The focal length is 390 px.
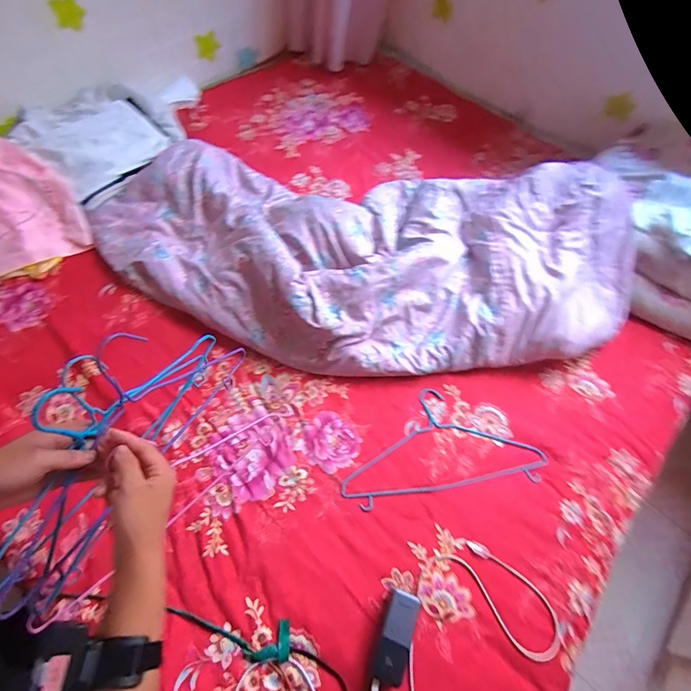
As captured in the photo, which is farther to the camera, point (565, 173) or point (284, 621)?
point (565, 173)

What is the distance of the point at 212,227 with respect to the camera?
1.030m

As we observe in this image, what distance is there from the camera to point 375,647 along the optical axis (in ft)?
2.127

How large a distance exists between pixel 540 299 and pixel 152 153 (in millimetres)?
1106

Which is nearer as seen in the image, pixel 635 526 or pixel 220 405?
pixel 220 405

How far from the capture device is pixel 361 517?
781mm

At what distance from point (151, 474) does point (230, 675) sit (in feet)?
1.427

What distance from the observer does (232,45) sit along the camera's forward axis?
1.414m

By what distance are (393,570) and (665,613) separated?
3.239 ft

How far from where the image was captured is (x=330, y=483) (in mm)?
807

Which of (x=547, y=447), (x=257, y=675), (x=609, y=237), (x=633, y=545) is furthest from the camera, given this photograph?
(x=633, y=545)

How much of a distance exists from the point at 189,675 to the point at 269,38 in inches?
76.72

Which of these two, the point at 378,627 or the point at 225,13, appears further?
the point at 225,13

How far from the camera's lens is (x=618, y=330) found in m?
0.984

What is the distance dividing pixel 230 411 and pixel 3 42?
1192mm

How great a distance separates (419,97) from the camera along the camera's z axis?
1.438 meters

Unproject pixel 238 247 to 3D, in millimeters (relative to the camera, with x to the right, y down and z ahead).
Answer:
(-256, -235, 942)

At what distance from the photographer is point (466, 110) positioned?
1449mm

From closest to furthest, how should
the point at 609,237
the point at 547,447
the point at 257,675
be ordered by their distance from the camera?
the point at 257,675
the point at 547,447
the point at 609,237

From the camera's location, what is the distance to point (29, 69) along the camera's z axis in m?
1.124

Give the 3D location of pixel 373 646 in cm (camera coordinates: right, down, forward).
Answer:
(4.6, 49.7, 65.1)

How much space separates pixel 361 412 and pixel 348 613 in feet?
1.231

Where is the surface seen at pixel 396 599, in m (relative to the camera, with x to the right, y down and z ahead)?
(0.090, 0.442, 0.687)
